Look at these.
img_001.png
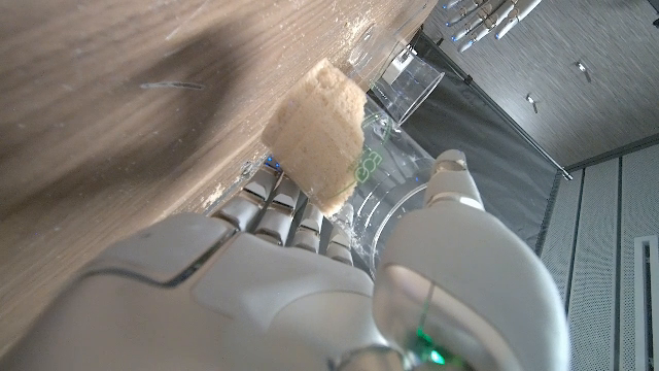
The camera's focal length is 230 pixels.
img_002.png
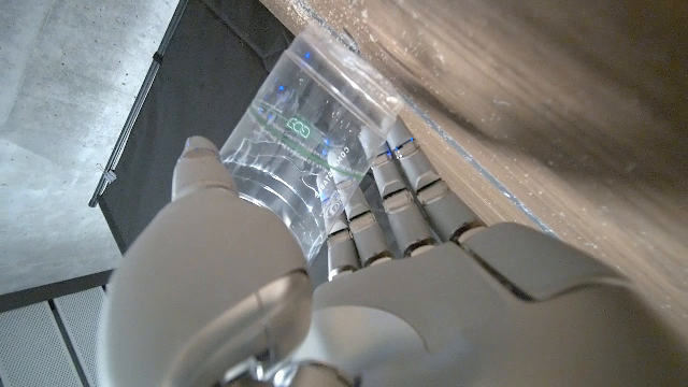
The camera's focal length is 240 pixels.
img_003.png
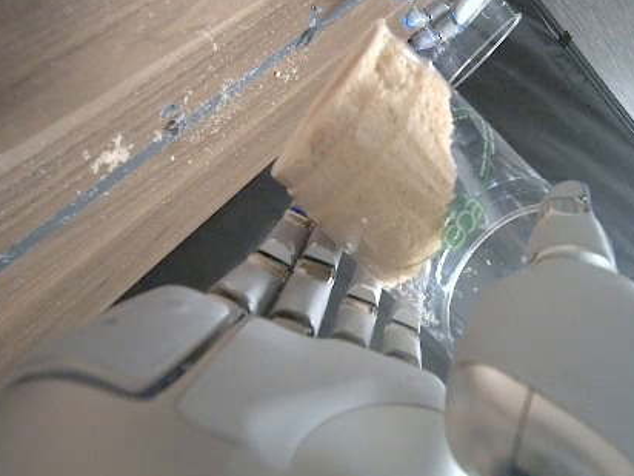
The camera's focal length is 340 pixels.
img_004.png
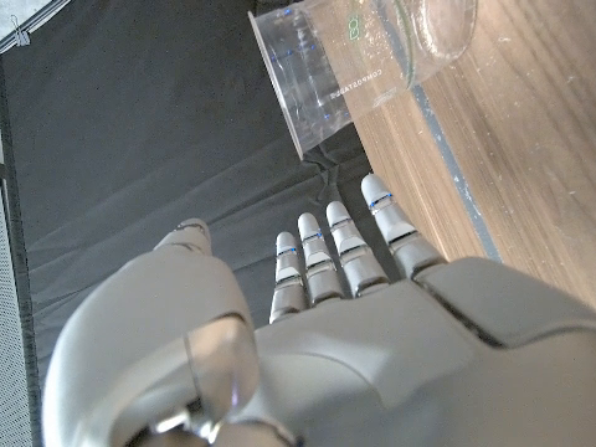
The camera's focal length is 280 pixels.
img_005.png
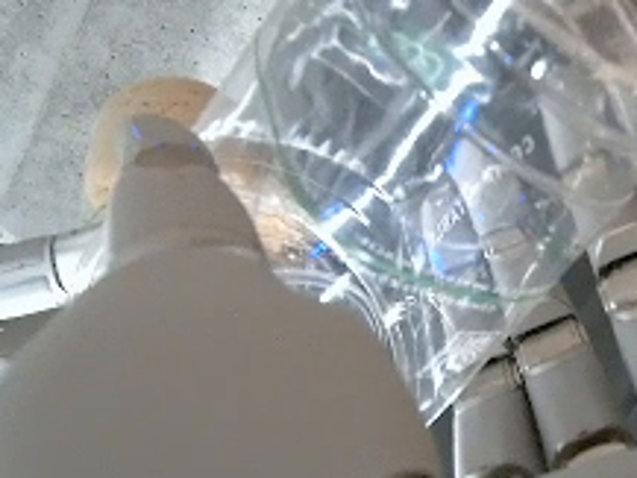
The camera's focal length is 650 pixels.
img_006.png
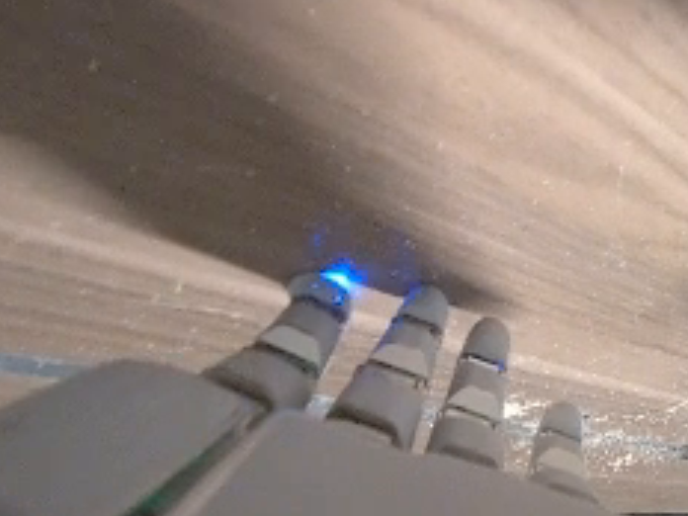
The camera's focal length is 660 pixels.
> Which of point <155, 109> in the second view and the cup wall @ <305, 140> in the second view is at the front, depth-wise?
the cup wall @ <305, 140> in the second view
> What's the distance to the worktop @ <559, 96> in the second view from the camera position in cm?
~7.1 centimetres
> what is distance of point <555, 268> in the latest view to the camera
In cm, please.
~14.8 centimetres
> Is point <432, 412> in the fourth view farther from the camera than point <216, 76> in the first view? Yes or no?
no
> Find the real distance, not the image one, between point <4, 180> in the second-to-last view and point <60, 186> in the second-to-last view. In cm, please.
~7.2 centimetres
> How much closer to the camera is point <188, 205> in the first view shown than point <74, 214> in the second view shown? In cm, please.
77.5 centimetres
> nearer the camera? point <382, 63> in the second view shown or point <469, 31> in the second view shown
point <469, 31> in the second view shown
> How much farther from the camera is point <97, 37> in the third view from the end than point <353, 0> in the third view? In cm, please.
31.5 centimetres
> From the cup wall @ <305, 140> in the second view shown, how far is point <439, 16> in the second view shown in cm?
~7.2 centimetres
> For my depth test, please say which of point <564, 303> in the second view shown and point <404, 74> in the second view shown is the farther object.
point <404, 74> in the second view shown
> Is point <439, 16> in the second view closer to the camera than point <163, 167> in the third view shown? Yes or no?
yes
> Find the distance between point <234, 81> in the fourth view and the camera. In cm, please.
~61.8 centimetres
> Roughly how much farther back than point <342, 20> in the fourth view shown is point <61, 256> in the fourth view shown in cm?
~44.7 centimetres
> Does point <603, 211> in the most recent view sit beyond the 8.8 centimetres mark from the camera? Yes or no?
yes
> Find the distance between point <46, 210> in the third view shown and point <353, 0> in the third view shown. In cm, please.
~35.0 centimetres
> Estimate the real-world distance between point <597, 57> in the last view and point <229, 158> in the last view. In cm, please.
~6.1 centimetres
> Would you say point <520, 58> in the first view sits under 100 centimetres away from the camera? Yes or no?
no
